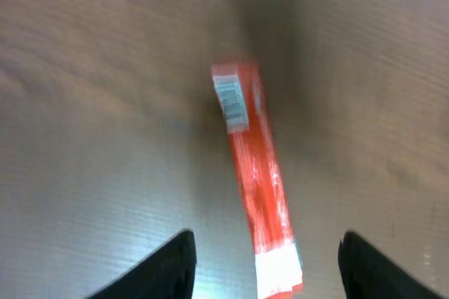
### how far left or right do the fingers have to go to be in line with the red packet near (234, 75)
left by 0.020 m

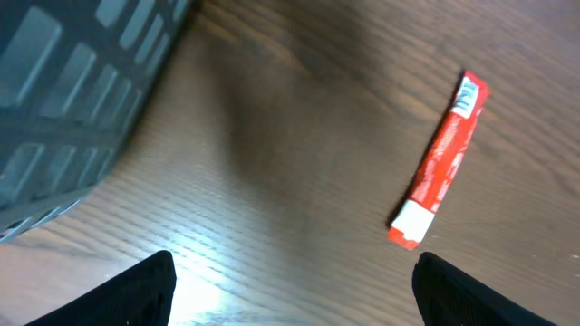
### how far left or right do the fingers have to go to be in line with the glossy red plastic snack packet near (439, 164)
right by 0.120 m

